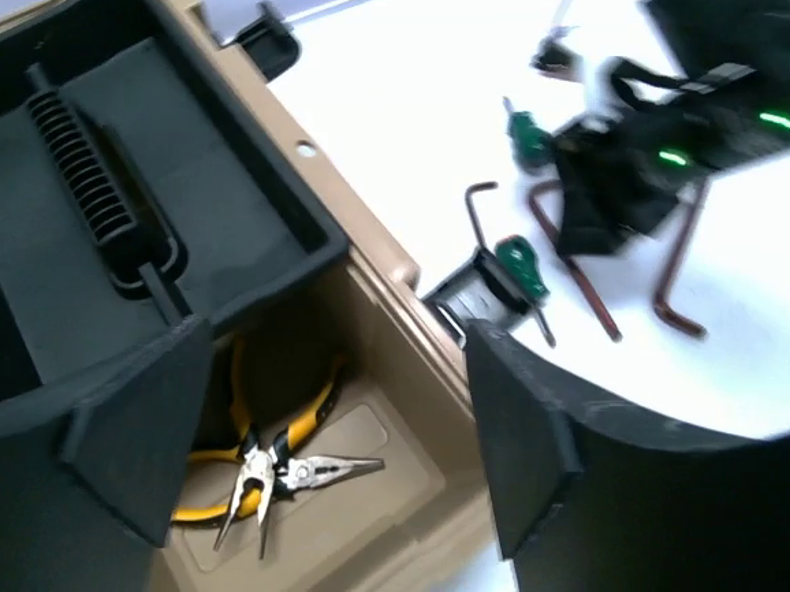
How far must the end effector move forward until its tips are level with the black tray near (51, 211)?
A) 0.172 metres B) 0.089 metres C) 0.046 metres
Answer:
A
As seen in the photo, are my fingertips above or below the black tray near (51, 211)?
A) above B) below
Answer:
B
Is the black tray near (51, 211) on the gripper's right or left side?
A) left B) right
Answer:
A
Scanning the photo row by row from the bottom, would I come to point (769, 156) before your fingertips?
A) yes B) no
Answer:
B
